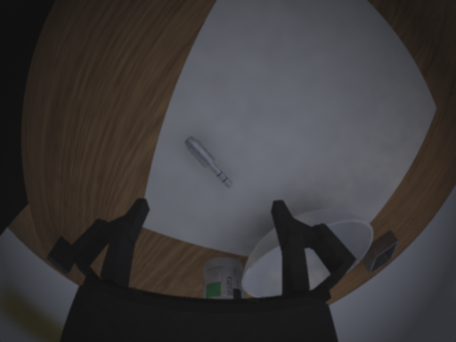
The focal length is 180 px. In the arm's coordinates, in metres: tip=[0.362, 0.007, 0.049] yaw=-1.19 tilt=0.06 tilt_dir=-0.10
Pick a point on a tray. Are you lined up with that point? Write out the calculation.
Tray: at (378, 249)
Going straight down, the gripper lands at: (212, 158)
Error right in the image ≈ 0.311 m
Error up in the image ≈ -0.182 m
Image right, in the arm's axes = (cos(yaw), sin(yaw)) = (cos(-1.19), sin(-1.19)) = (0.372, -0.928)
Image up, in the arm's axes = (-sin(yaw), cos(yaw)) = (0.928, 0.372)
Move = error right × image right + error up × image up = 0.311 × (0.372, -0.928) + (-0.182) × (0.928, 0.372) = (-0.053, -0.356) m
Goal = tip + move = (0.362, 0.007) + (-0.053, -0.356) = (0.309, -0.349) m
Distance to move = √((-0.053)² + (-0.356)²) = 0.360 m
Lined up (within 0.02 m)? 0.360 ≥ 0.02, so no
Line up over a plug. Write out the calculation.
Plug: at (206, 158)
Going straight down, the gripper lands at: (212, 158)
Error right in the image ≈ -0.004 m
Error up in the image ≈ 0.005 m
Image right, in the arm's axes = (cos(yaw), sin(yaw)) = (cos(-1.19), sin(-1.19)) = (0.372, -0.928)
Image up, in the arm's axes = (-sin(yaw), cos(yaw)) = (0.928, 0.372)
Move = error right × image right + error up × image up = -0.004 × (0.372, -0.928) + 0.005 × (0.928, 0.372) = (0.003, 0.006) m
Goal = tip + move = (0.362, 0.007) + (0.003, 0.006) = (0.365, 0.013) m
Distance to move = √(0.003² + 0.006²) = 0.007 m
Lined up already (within 0.02 m)? 0.007 < 0.02, so yes
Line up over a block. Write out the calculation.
Block: at (61, 256)
Going straight down, the gripper lands at: (212, 158)
Error right in the image ≈ -0.298 m
Error up in the image ≈ -0.171 m
Image right, in the arm's axes = (cos(yaw), sin(yaw)) = (cos(-1.19), sin(-1.19)) = (0.372, -0.928)
Image up, in the arm's axes = (-sin(yaw), cos(yaw)) = (0.928, 0.372)
Move = error right × image right + error up × image up = -0.298 × (0.372, -0.928) + (-0.171) × (0.928, 0.372) = (-0.270, 0.213) m
Goal = tip + move = (0.362, 0.007) + (-0.270, 0.213) = (0.092, 0.220) m
Distance to move = √((-0.270)² + 0.213²) = 0.344 m
Lined up already (within 0.02 m)? 0.344 ≥ 0.02, so no
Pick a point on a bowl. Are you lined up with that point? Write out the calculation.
Bowl: at (271, 265)
Going straight down, the gripper lands at: (212, 158)
Error right in the image ≈ 0.076 m
Error up in the image ≈ -0.160 m
Image right, in the arm's axes = (cos(yaw), sin(yaw)) = (cos(-1.19), sin(-1.19)) = (0.372, -0.928)
Image up, in the arm's axes = (-sin(yaw), cos(yaw)) = (0.928, 0.372)
Move = error right × image right + error up × image up = 0.076 × (0.372, -0.928) + (-0.160) × (0.928, 0.372) = (-0.120, -0.130) m
Goal = tip + move = (0.362, 0.007) + (-0.120, -0.130) = (0.242, -0.123) m
Distance to move = √((-0.120)² + (-0.130)²) = 0.177 m
Lined up (within 0.02 m)? 0.177 ≥ 0.02, so no
